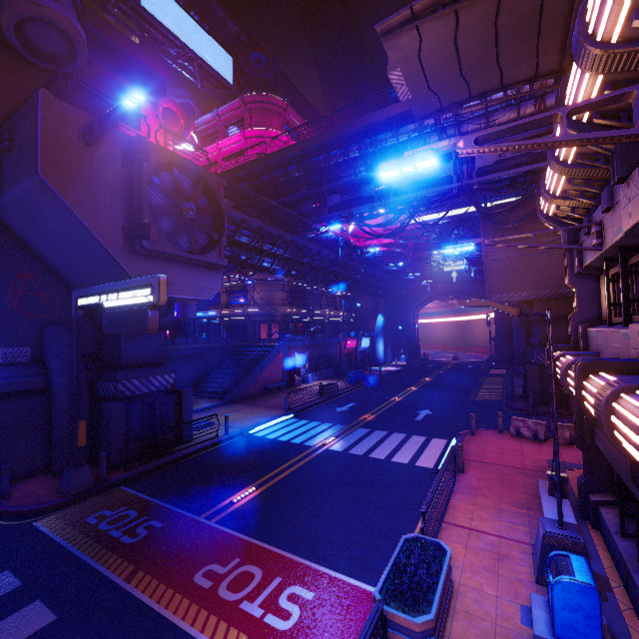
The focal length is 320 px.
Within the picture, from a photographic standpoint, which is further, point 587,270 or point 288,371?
point 288,371

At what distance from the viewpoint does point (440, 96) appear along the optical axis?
9.88m

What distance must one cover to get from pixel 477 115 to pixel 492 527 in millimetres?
20237

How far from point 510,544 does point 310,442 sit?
9.94 metres

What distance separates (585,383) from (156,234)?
1317 cm

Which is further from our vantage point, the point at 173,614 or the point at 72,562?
the point at 72,562

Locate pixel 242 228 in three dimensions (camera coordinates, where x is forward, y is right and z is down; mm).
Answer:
(18672, -4522, -5339)

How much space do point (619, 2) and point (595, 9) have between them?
287mm

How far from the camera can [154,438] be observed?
14875 millimetres

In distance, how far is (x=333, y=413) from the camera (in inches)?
870

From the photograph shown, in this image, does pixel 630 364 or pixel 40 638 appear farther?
pixel 40 638

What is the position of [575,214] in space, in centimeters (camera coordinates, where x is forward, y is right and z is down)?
(837, 671, -276)

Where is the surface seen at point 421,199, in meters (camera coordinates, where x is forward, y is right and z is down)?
(21.30, 6.82, -8.02)

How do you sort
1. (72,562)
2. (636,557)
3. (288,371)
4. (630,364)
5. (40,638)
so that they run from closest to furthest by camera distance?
(630,364) < (40,638) < (636,557) < (72,562) < (288,371)

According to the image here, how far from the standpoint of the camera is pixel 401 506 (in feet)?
33.6

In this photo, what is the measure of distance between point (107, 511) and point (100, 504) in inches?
27.4

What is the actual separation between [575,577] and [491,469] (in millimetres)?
7367

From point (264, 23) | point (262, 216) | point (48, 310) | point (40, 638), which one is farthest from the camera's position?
point (264, 23)

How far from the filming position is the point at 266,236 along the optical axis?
866 inches

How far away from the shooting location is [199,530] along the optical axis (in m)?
9.27

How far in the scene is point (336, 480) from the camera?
12.2 meters

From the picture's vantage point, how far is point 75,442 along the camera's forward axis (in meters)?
11.6

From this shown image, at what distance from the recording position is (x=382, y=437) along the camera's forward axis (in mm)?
16891
